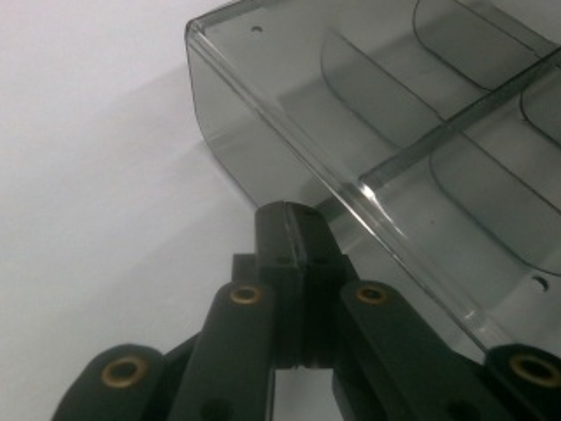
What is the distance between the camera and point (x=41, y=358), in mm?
approximately 103 mm
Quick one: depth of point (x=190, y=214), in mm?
approximately 131 mm
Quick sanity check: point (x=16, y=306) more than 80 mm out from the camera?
yes
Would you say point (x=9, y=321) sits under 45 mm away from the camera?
no
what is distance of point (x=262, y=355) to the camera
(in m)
approximately 0.057 m
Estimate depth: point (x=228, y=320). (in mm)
approximately 64 mm
